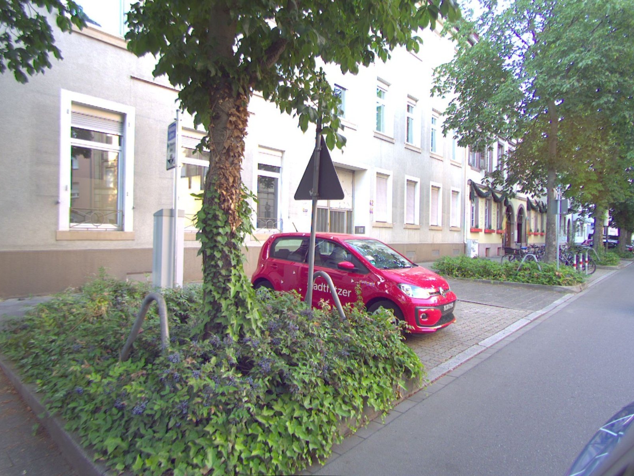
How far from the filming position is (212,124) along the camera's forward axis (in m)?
3.20

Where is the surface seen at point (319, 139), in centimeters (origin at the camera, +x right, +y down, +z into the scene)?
(3, -110, 456)

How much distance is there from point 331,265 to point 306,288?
0.60 metres

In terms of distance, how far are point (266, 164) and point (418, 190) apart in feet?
26.8

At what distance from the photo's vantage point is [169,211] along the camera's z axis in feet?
113

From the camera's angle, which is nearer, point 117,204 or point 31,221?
point 31,221

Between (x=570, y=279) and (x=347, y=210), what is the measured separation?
294 inches

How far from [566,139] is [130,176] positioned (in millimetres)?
12948

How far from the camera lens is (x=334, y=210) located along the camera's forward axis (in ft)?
48.3

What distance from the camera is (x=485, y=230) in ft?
82.8

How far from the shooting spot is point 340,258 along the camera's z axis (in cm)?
724

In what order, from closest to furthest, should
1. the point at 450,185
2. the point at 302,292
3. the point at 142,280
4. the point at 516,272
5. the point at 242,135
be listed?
the point at 242,135, the point at 142,280, the point at 302,292, the point at 516,272, the point at 450,185

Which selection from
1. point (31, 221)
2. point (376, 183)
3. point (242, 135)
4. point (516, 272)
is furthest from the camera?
point (376, 183)

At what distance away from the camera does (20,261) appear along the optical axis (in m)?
6.81

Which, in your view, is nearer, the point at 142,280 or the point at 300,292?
the point at 142,280

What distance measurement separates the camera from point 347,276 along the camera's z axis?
5.96 metres

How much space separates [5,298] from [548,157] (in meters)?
17.4

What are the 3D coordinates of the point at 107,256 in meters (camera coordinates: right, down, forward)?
(-4.35, 0.36, 7.94)

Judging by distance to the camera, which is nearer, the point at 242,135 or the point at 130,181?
the point at 242,135

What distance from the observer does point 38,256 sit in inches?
276

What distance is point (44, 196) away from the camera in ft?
23.4

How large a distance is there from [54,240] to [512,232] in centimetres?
3061

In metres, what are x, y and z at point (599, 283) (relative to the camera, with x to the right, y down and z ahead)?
(9.46, 1.45, 13.74)
